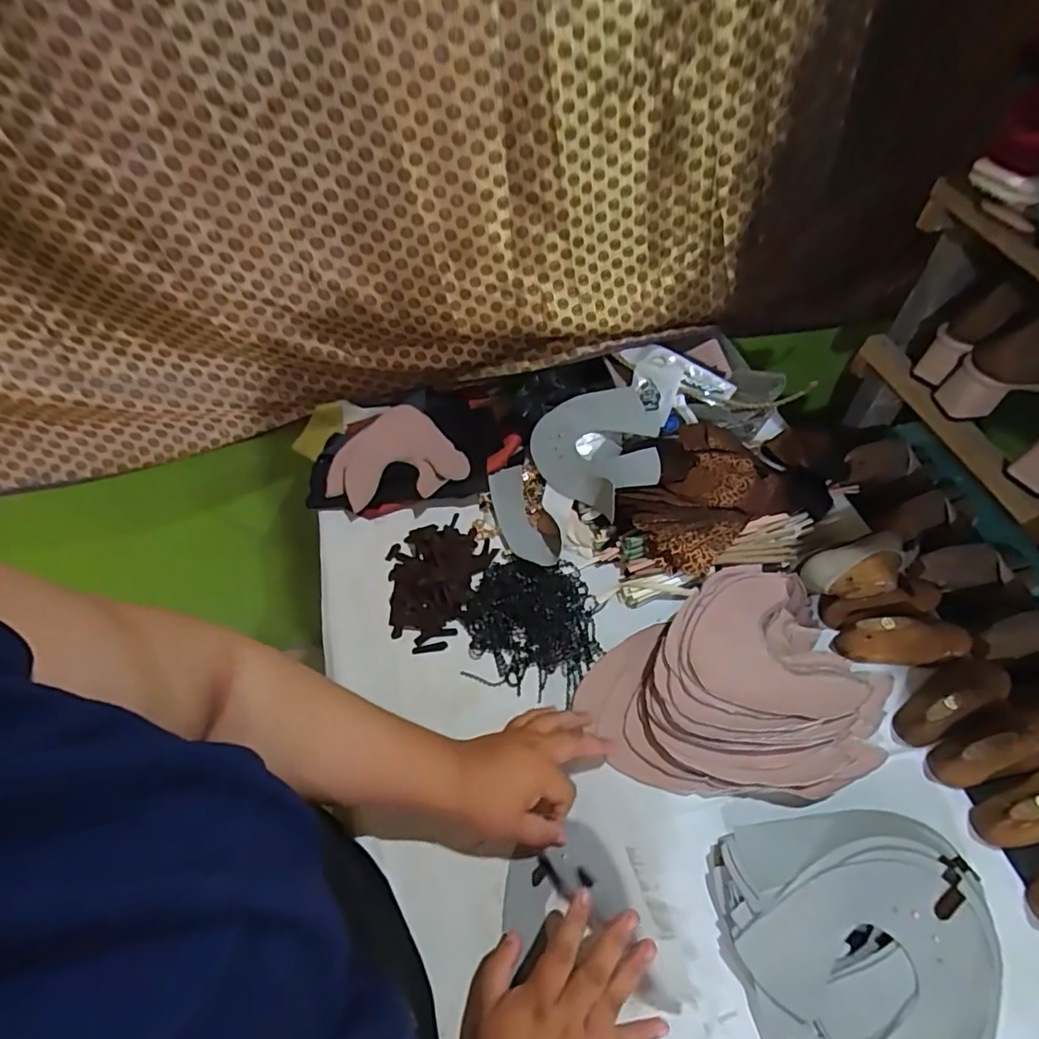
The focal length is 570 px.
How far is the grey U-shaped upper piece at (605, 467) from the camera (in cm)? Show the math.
Edges: (608, 389), (609, 519)
Actual span: about 17.6 cm
Span in pixels = sqrt((609 - 608)^2 + (519 - 389)^2) = 130 px
Depth = focal length * actual span / span in pixels = 570 * 17.6 / 130 = 77.2 cm
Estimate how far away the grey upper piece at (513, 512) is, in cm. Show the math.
Edges: (494, 473), (550, 566)
Actual span: about 14.2 cm
Span in pixels = sqrt((550 - 494)^2 + (566 - 473)^2) = 109 px
Depth = focal length * actual span / span in pixels = 570 * 14.2 / 109 = 74.3 cm
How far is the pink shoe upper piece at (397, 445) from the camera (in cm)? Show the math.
Edges: (326, 497), (446, 436)
Actual span: about 19.0 cm
Span in pixels = sqrt((446 - 326)^2 + (497 - 436)^2) = 135 px
Depth = focal length * actual span / span in pixels = 570 * 19.0 / 135 = 80.2 cm
